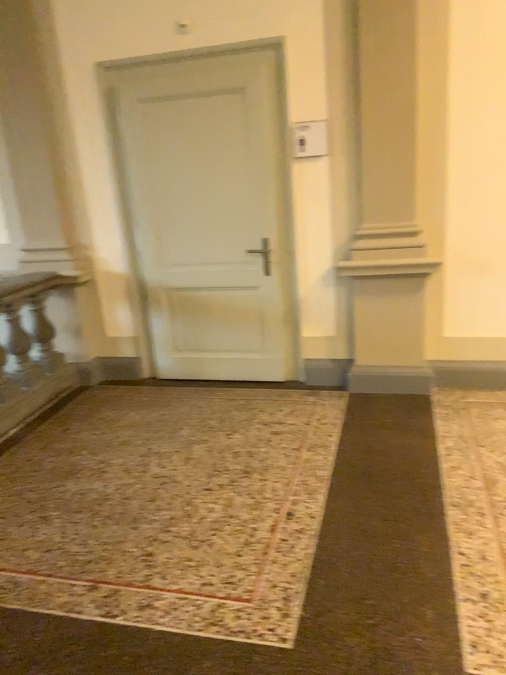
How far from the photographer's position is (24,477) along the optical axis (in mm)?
3090

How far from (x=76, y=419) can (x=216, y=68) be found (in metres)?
2.48

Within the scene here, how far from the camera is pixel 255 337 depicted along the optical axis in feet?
13.4

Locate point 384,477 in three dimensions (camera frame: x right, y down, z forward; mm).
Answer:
(663, 734, 2787)

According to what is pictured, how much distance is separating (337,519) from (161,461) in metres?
1.11

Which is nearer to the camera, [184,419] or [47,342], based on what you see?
[184,419]

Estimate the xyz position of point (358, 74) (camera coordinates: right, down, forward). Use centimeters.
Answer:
(64, -154, 337)

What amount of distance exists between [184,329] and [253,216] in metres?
1.01

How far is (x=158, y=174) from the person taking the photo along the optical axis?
153 inches

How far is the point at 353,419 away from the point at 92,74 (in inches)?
114

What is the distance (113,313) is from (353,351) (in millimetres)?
1862

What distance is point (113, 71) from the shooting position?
377 cm

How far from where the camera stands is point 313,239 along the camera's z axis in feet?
12.5

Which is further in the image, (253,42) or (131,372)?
(131,372)

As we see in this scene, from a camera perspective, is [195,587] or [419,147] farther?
[419,147]

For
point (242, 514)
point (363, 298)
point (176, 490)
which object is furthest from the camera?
point (363, 298)

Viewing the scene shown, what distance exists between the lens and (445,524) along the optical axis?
94.6 inches

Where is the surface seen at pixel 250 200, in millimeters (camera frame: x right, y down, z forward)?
(-10, -881, 3795)

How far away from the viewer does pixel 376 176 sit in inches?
139

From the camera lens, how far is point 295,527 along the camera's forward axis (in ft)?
8.08

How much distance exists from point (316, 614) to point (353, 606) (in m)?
0.14

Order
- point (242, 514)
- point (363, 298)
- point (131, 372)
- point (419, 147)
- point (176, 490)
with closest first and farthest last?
point (242, 514)
point (176, 490)
point (419, 147)
point (363, 298)
point (131, 372)

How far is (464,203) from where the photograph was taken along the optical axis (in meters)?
3.50
